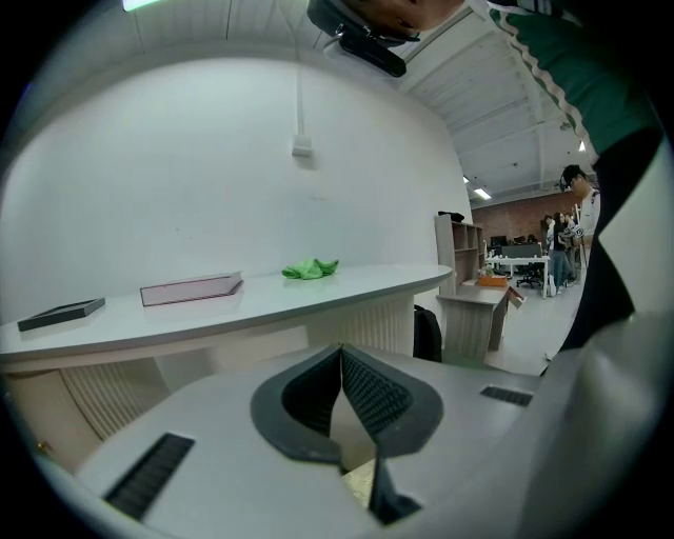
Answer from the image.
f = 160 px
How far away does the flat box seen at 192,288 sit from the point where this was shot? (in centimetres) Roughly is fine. 19 cm
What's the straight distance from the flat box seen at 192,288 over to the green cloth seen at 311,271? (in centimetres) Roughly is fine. 22 cm
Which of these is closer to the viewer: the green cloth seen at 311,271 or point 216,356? The green cloth seen at 311,271
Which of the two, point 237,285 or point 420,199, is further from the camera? Point 420,199
